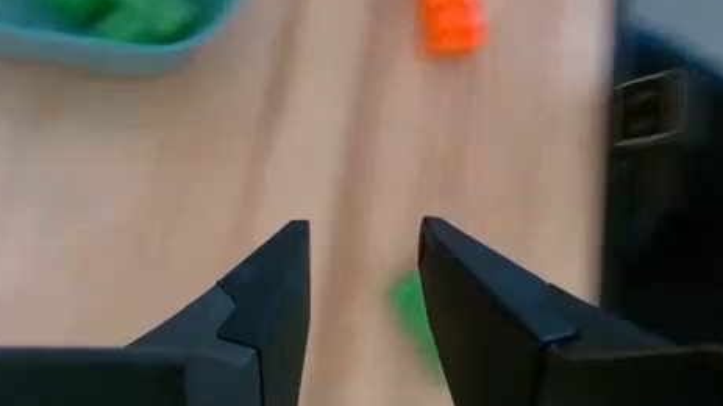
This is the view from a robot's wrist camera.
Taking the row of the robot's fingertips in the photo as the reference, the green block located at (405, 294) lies below it.
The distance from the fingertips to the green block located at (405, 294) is 18.1 cm.
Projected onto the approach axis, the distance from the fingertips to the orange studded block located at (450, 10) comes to 21.8 cm.
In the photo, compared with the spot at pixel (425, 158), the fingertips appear lower.
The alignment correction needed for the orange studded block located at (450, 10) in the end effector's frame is 6.8 cm to the right and 3.5 cm up.
